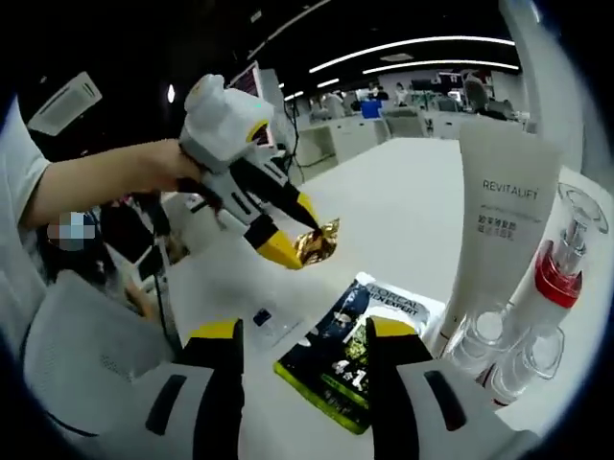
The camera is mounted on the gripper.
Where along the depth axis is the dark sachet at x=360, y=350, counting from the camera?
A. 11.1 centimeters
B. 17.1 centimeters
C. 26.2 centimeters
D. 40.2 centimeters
B
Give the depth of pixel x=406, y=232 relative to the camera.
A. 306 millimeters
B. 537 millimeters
A
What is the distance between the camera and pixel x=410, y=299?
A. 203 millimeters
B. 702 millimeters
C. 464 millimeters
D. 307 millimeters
A
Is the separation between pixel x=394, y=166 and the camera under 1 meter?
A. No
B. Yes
B
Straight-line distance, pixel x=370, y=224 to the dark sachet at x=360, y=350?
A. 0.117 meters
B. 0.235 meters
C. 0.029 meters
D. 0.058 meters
B
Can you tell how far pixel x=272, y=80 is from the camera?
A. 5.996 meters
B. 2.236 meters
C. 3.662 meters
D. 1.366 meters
C
